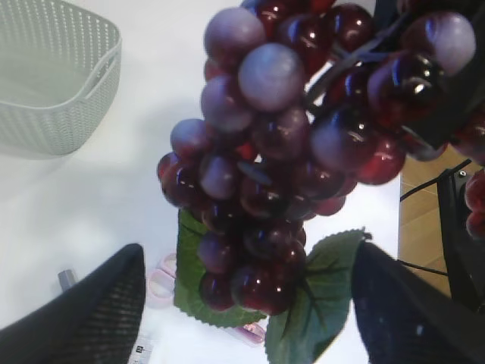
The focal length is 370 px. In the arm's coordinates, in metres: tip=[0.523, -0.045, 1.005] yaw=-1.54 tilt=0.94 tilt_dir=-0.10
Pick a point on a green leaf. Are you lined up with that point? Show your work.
Green leaf: at (301, 333)
Going straight down, the gripper lands at: (240, 283)
Error right in the picture ≈ 0.020 m
Error up in the picture ≈ -0.017 m
Picture right, in the arm's axes = (cos(yaw), sin(yaw)) = (cos(-1.54), sin(-1.54)) = (0.031, -1.000)
Picture up, in the arm's axes = (-sin(yaw), cos(yaw)) = (1.000, 0.031)
Move = error right · picture right + error up · picture up = 0.020 · (0.031, -1.000) + (-0.017) · (1.000, 0.031) = (-0.016, -0.021) m
New position = tip + move = (0.523, -0.045) + (-0.016, -0.021) = (0.507, -0.066) m
Distance to move = √((-0.016)² + (-0.021)²) = 0.026 m
Lined up (within 0.02 m)? 0.026 ≥ 0.02, so no
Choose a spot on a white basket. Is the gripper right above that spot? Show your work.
White basket: at (61, 49)
Going straight down, the gripper lands at: (240, 283)
Error right in the picture ≈ -0.191 m
Error up in the picture ≈ 0.332 m
Picture right, in the arm's axes = (cos(yaw), sin(yaw)) = (cos(-1.54), sin(-1.54)) = (0.031, -1.000)
Picture up, in the arm's axes = (-sin(yaw), cos(yaw)) = (1.000, 0.031)
Move = error right · picture right + error up · picture up = -0.191 · (0.031, -1.000) + 0.332 · (1.000, 0.031) = (0.326, 0.201) m
New position = tip + move = (0.523, -0.045) + (0.326, 0.201) = (0.849, 0.156) m
Distance to move = √(0.326² + 0.201²) = 0.383 m
Lined up (within 0.02 m)? 0.383 ≥ 0.02, so no
